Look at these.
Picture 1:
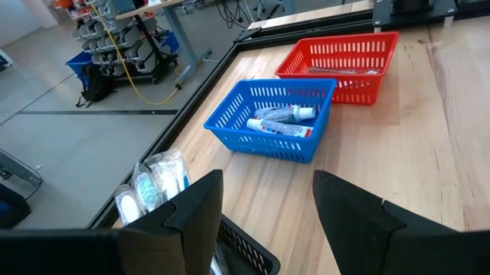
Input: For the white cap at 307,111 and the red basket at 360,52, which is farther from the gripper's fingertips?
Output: red basket
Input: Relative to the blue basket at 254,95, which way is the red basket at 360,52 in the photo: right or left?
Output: right
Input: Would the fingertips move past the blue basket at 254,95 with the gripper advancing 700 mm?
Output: Yep.
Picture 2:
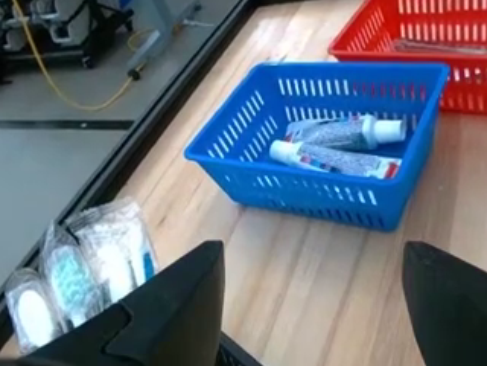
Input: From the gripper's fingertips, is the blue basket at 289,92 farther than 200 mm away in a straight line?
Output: Yep.
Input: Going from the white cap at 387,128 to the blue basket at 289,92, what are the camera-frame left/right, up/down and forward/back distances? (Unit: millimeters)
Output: left by 67; up by 34; forward by 46
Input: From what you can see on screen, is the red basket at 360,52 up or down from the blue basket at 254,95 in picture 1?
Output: up
